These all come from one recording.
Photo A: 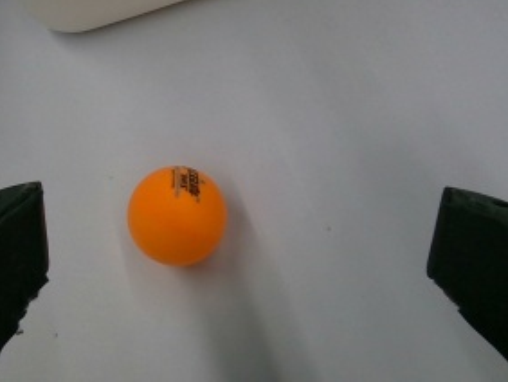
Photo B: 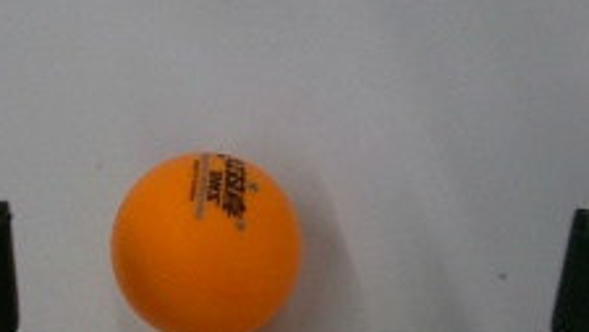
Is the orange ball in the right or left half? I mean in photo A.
left
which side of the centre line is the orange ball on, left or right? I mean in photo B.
left
